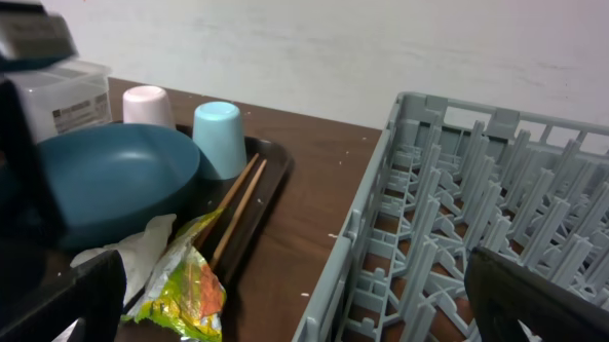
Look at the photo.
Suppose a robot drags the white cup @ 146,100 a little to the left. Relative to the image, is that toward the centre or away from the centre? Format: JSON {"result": "away from the centre"}
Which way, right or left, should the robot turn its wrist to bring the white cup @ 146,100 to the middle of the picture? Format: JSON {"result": "left"}
